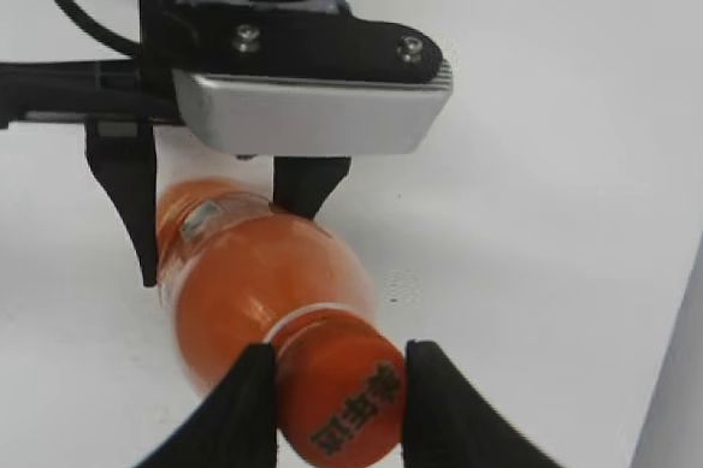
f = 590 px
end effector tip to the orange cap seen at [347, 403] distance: 0.7 centimeters
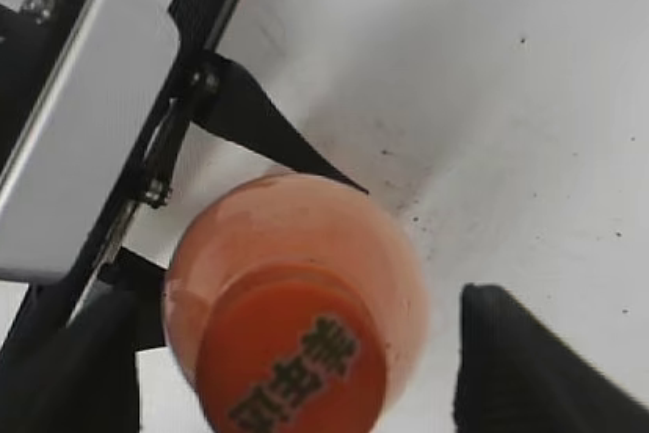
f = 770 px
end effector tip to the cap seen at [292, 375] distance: 0.7 centimeters
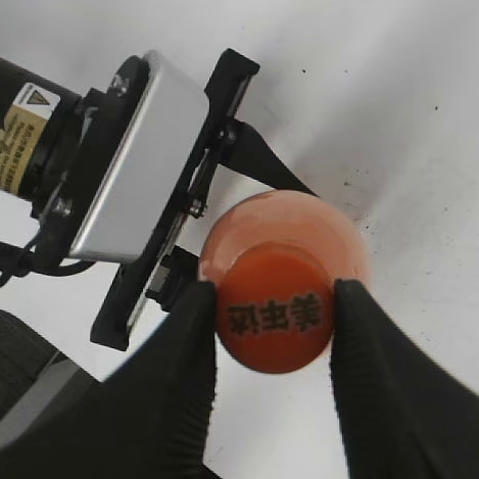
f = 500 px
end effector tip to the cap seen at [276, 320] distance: 0.5 centimeters
